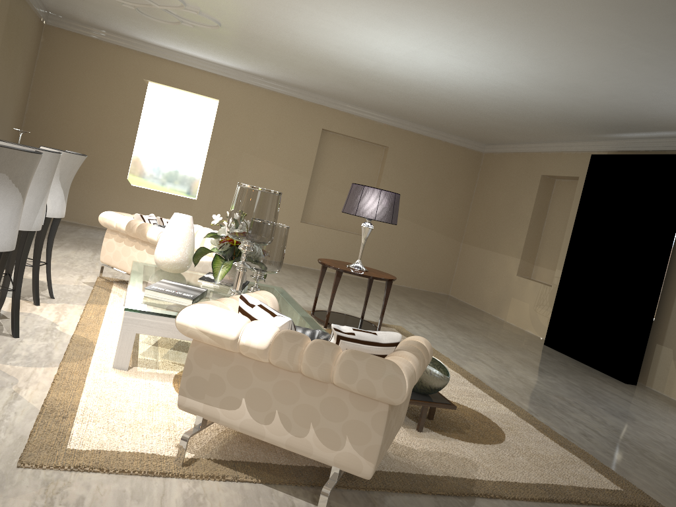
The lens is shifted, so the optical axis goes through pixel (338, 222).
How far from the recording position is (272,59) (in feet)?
21.2

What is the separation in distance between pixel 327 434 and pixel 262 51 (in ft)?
16.3

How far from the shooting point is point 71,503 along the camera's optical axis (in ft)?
5.50

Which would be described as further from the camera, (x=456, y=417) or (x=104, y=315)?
(x=104, y=315)

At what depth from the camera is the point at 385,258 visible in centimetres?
860

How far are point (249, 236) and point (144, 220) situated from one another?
1782mm

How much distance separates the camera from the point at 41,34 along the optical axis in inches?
273

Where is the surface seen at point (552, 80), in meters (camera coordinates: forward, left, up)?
(4.74, -1.74, 1.15)

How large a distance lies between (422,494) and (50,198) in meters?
2.64

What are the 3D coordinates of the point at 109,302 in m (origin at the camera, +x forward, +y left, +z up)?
(3.92, 1.53, -0.54)

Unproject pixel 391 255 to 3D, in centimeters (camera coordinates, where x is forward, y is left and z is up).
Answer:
(862, -79, -49)

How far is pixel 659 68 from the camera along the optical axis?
3.88 meters

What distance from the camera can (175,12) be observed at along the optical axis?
5.44 m

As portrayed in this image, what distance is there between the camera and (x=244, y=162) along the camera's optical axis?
25.6 ft

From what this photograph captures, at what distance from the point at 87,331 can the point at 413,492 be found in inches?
77.3

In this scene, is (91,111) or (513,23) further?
(91,111)

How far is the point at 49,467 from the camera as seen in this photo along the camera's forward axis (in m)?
1.82

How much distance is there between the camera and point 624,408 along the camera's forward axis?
439 cm

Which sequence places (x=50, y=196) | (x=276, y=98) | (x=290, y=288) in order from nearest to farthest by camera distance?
(x=50, y=196) < (x=290, y=288) < (x=276, y=98)

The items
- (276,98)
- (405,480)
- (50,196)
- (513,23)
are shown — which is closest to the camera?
(405,480)

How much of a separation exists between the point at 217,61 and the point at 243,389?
19.8ft

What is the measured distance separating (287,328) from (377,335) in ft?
1.07

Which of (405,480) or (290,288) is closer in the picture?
(405,480)
